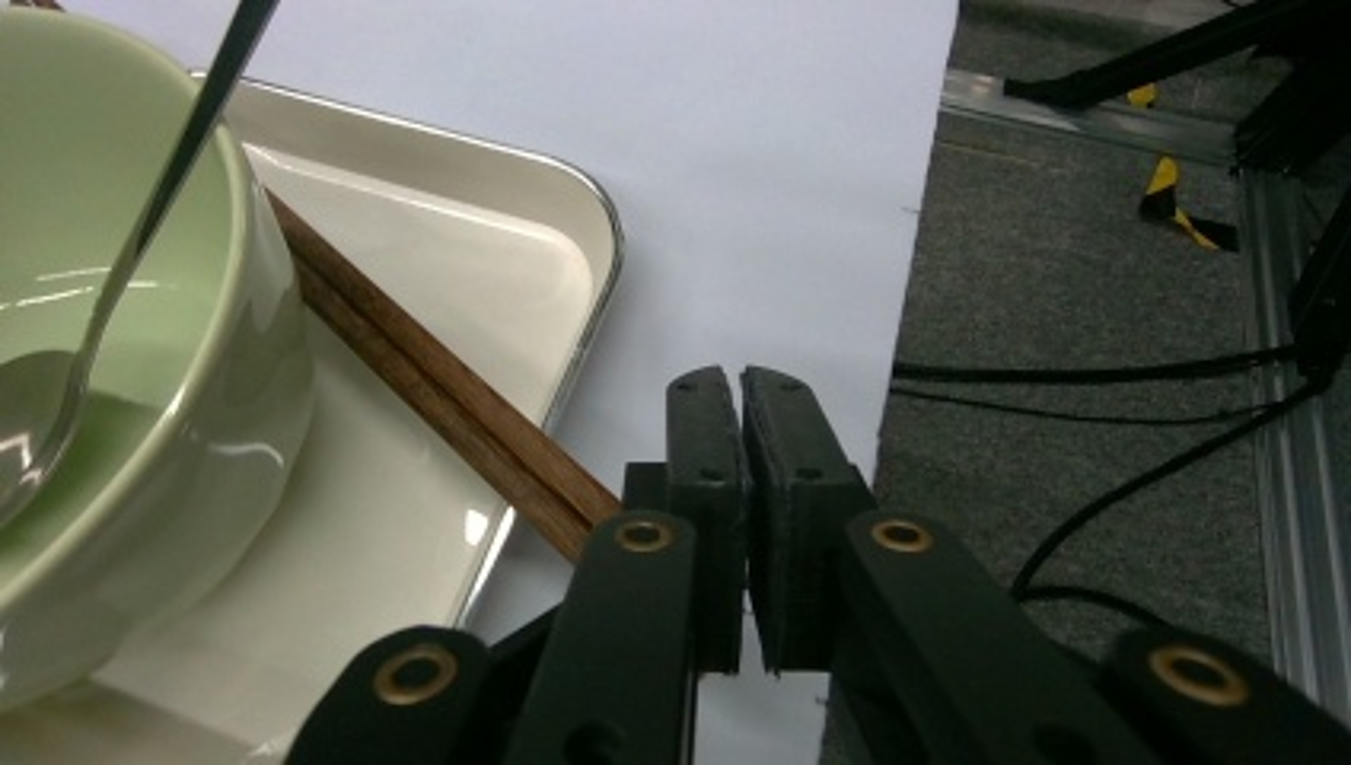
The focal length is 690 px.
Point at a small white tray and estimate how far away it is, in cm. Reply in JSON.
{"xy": [476, 227], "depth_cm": 17.9}
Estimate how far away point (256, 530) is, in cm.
12.1
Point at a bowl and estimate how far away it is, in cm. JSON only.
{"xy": [141, 517], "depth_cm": 8.6}
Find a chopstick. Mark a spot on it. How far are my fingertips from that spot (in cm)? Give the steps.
Where the fingertips would meet: pixel (728, 435), depth ≈ 11.2 cm
Chopstick: pixel (527, 470), depth ≈ 12.0 cm
Ahead = object depth − fingertip depth = 12.0 − 11.2 = 0.8 cm
Right of the fingertips ≈ -3.4 cm
Down from the fingertips ≈ 0.7 cm
Straight-line distance = √(ahead² + right² + down²) = √(0.8² + (-3.4)² + 0.7²) = 3.6 cm
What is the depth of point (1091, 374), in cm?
84.9
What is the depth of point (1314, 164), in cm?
97.3
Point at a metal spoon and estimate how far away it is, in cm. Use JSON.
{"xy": [43, 377], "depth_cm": 12.6}
